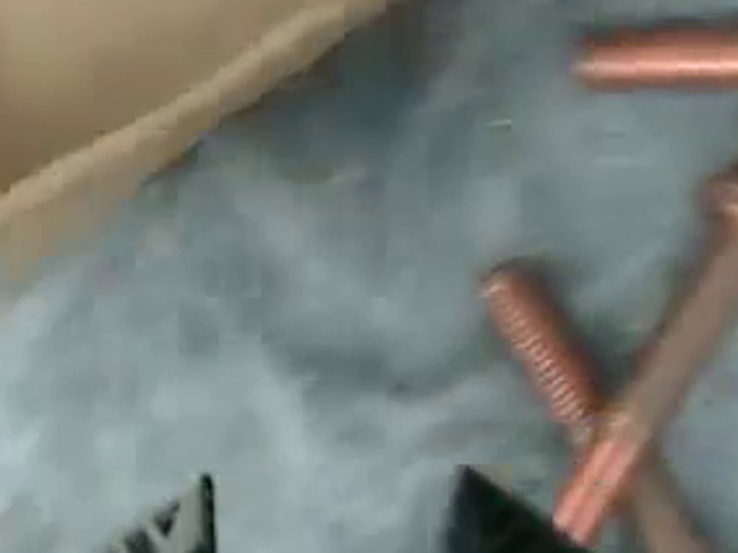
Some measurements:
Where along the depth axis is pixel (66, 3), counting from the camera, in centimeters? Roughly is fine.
20cm.
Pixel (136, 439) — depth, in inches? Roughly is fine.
Around 7in.
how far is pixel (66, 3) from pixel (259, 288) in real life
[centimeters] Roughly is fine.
6cm
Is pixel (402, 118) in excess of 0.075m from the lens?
Yep.
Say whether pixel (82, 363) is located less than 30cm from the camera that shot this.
Yep.
